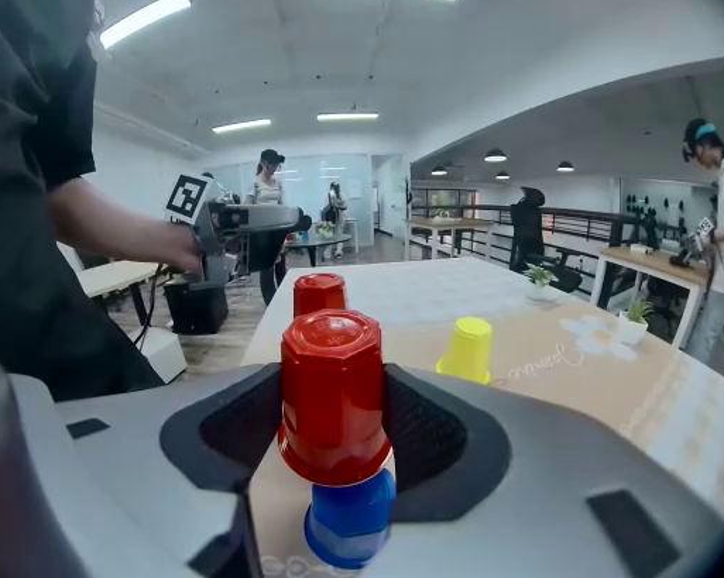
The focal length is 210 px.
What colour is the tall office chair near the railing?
The office chair is black.
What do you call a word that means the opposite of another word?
An antonym
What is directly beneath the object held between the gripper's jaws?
A blue cup
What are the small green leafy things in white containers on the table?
Potted plants
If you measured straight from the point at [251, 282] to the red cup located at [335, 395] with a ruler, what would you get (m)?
3.13 metres
